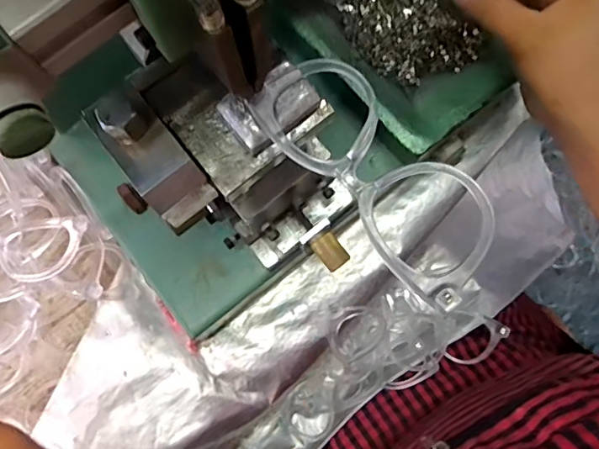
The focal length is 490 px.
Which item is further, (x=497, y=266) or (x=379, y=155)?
(x=497, y=266)

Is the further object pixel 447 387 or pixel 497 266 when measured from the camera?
pixel 497 266

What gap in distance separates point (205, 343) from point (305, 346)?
0.09 metres

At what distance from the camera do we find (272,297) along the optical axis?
437 mm

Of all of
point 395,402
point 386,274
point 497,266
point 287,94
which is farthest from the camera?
point 497,266

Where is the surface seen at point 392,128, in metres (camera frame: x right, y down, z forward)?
(0.073, -0.076, 0.386)

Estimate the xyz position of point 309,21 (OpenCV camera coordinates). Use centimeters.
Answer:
(0.8, -17.1, 41.3)

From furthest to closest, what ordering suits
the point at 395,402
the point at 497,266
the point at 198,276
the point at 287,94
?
the point at 497,266, the point at 395,402, the point at 198,276, the point at 287,94

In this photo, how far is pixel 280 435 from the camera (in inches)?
21.35

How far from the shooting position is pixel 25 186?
0.43 m

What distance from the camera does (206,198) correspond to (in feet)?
0.92

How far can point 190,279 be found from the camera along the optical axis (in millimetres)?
392

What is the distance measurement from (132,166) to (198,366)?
0.23 m

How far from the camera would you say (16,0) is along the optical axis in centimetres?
17.1

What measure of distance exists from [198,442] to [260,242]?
0.18 metres

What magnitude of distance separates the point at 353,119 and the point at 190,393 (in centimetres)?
26.8

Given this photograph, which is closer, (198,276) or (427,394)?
(198,276)

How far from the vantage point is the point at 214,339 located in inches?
17.01

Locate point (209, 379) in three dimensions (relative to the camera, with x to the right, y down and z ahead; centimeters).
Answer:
(-7.7, 13.1, 41.6)

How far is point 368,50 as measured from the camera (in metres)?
0.41

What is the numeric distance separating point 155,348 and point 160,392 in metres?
0.04

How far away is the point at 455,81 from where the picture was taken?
414 millimetres

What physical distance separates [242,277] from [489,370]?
274 millimetres
